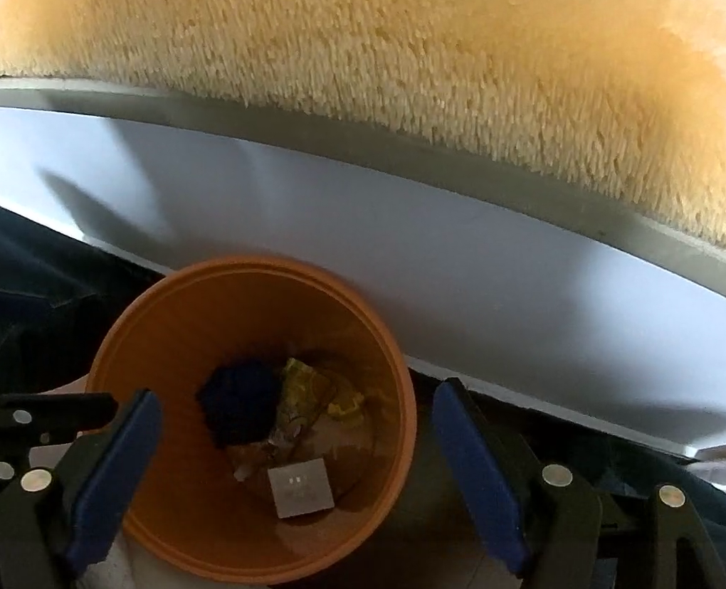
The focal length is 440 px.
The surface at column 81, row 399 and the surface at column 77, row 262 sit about 35 centimeters from each other.
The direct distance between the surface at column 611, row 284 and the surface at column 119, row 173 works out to 33 centimeters.
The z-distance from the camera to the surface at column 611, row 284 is 19 centimeters.
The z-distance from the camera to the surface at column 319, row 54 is 10 centimeters.
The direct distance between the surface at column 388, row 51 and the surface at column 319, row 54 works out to 2 centimeters.
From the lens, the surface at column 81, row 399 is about 14 centimeters away.
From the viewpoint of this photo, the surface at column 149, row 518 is 26 centimeters away.
